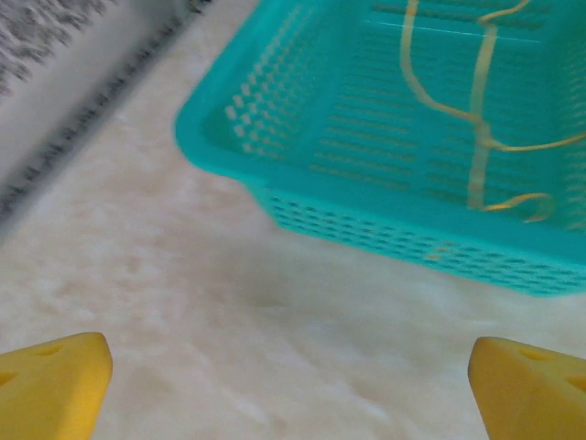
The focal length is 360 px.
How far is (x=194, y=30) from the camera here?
0.433 meters

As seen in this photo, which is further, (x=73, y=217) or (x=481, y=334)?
(x=73, y=217)

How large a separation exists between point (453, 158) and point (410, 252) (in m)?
0.115

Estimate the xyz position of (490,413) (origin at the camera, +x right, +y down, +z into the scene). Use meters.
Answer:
(0.050, 0.046, 0.087)

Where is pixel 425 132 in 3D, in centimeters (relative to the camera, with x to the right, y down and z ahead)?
(11.7, -7.6, 30.3)

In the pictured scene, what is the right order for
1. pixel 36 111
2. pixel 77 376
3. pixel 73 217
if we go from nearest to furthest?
pixel 77 376 < pixel 73 217 < pixel 36 111

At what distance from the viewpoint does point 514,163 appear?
0.913 feet

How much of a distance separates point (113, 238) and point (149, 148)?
0.308ft

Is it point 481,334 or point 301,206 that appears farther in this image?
point 481,334

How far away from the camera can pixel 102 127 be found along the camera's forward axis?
1.126ft

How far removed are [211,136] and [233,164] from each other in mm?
30

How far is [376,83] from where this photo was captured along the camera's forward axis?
34.1cm

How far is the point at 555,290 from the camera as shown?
0.198 m

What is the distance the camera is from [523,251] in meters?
0.133

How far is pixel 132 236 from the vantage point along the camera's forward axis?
272 millimetres

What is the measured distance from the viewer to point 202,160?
0.167m

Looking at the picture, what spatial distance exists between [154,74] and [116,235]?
0.673 feet
